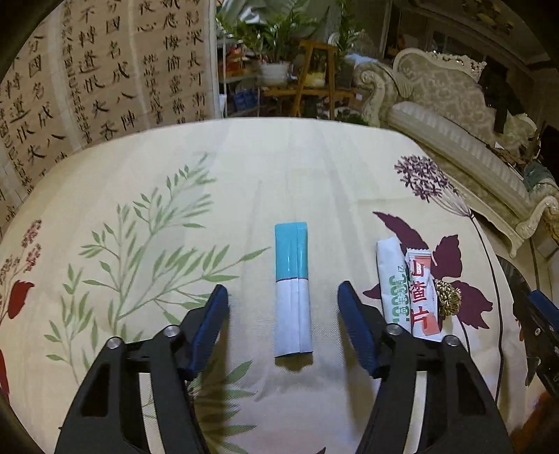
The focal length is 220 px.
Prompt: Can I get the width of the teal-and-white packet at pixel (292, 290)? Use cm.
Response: About 2 cm across.

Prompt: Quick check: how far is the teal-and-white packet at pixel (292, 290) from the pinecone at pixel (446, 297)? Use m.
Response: That's roughly 0.11 m.

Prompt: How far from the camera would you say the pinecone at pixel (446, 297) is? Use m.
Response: The camera is 0.11 m from the pinecone at pixel (446, 297).

